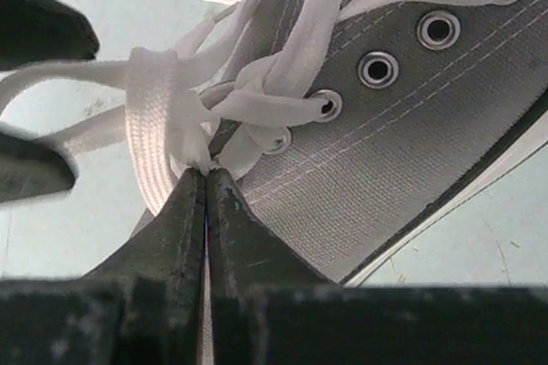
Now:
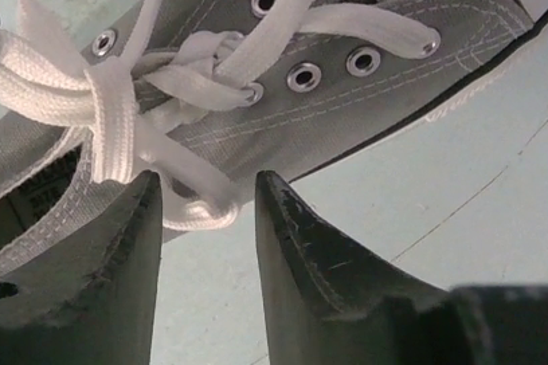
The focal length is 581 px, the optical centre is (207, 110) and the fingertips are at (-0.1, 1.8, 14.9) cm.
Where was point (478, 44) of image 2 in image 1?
out of view
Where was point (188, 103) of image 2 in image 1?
[252, 124]
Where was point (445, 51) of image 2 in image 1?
out of view
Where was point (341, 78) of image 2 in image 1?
[423, 57]
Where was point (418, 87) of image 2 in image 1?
[535, 41]
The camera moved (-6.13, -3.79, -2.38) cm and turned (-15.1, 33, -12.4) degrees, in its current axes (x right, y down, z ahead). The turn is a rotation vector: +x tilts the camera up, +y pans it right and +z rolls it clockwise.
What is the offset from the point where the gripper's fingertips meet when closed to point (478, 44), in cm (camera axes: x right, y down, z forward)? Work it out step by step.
Match in image 1: out of view, so can't triangulate
Estimated depth ≈ 16.0 cm
Right of the camera = (x - centre x) * depth / focal length = (478 - 207) * 16.0 / 581 = 7.5 cm
Down from the camera = (y - centre y) * depth / focal length = (44 - 110) * 16.0 / 581 = -1.8 cm
From the fingertips = (right, down, depth) - fingertips = (7.5, -1.8, 16.0) - (-0.1, 1.8, 14.9) = (7.6, -3.6, 1.1) cm
Between the fingers? no
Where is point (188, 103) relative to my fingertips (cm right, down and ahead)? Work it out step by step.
Match in image 1: (252, 124)
Lens distortion: small
With the camera's turn undone = (252, 124) rotated by (15.1, -33, 12.4) degrees = (-99, -75)
Disparity in x = -99 - 188 = -287 px
Pixels from centre = -99 - 207 = -306 px
Depth = (focal length * move right - pixels from centre * move ahead) / disparity = (581 * (-6.13) - (-306) * (-2.38)) / (-287) = (-3561.53 - 728.28) / (-287) = -4289.81 / (-287) = 14.9 cm
Right of the camera = (x - centre x) * depth / focal length = (188 - 207) * 14.9 / 581 = -0.5 cm
Down from the camera = (y - centre y) * depth / focal length = (103 - 110) * 14.9 / 581 = -0.2 cm
From the fingertips = (right, down, depth) - fingertips = (-0.5, -0.2, 14.9) - (-0.1, 1.8, 14.9) = (-0.4, -2.0, 0.0) cm
Between the fingers? no
